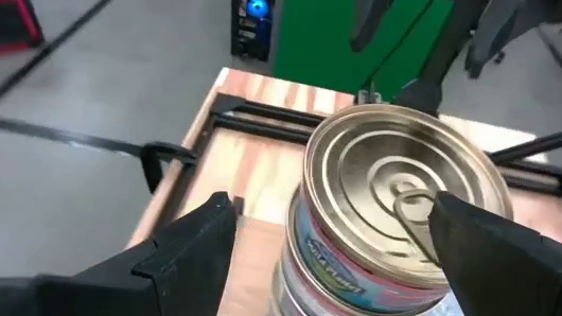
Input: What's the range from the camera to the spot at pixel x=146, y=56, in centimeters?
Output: 209 centimetres
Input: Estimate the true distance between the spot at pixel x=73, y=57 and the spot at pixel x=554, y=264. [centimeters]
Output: 236 centimetres
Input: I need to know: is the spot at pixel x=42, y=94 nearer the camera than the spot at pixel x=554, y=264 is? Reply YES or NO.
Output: NO
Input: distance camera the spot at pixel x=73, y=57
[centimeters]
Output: 199 centimetres
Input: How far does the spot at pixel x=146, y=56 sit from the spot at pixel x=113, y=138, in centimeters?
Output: 67 centimetres
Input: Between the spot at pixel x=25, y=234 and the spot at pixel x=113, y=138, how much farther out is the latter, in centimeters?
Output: 34 centimetres
